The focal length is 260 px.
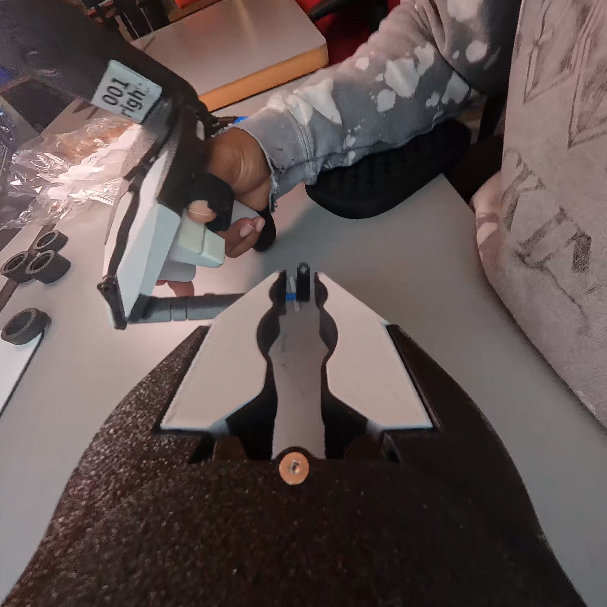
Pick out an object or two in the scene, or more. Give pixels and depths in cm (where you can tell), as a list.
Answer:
- upright black connector [303, 282]: 14.6 cm
- bleached grey sleeve [363, 94]: 23.9 cm
- white mat [9, 361]: 28.7 cm
- grey table [396, 260]: 23.2 cm
- crumpled clear plastic bag [63, 167]

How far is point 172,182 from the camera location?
145mm

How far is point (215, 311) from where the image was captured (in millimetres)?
153

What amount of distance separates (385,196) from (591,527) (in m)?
0.26

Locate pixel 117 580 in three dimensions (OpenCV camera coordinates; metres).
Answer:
(-0.028, 0.041, 0.039)

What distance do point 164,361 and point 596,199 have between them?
0.20 meters

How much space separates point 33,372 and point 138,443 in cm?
32.8

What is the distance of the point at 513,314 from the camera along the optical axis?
0.18 metres

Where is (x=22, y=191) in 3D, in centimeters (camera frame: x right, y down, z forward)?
(-48.9, -19.5, 45.2)

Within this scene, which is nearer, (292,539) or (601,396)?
(292,539)

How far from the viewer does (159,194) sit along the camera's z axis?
141 mm

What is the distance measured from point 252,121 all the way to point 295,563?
0.867 feet

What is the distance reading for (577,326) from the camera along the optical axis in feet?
0.45

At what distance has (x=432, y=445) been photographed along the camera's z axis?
6.0 cm

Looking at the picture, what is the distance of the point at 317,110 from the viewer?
23.5 cm

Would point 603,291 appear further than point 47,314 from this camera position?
No

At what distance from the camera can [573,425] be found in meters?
0.14

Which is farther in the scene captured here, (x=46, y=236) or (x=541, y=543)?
(x=46, y=236)
